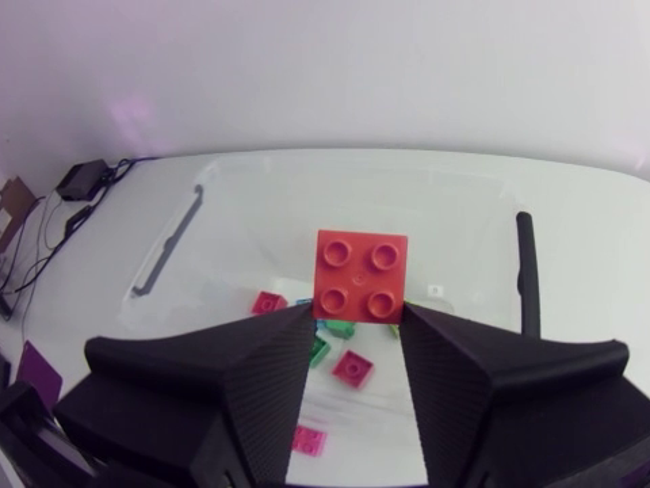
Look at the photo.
[request] To grasp the red duplo brick, what opening width is needed? Measure in cm. A rough figure will do.
[reply] 3 cm.
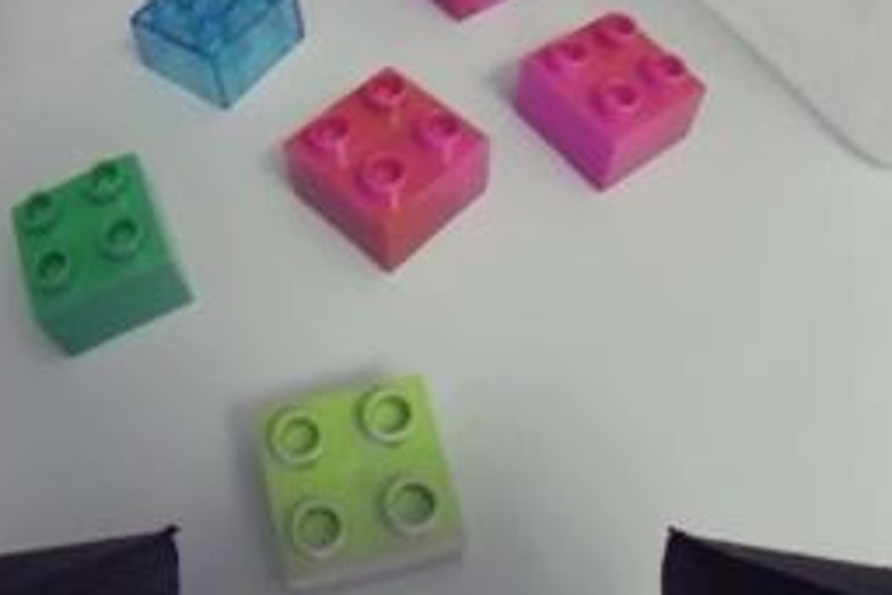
[request] To grasp the lime brick, what opening width is needed? Measure in cm. A rough figure will do.
[reply] 3 cm.
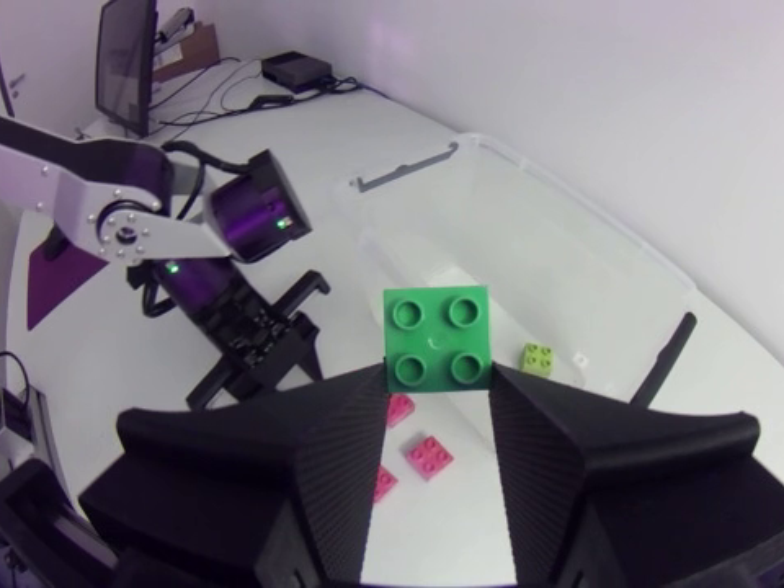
[request] To grasp the bright green brick, what opening width is needed? Measure in cm. A rough figure will do.
[reply] 3 cm.
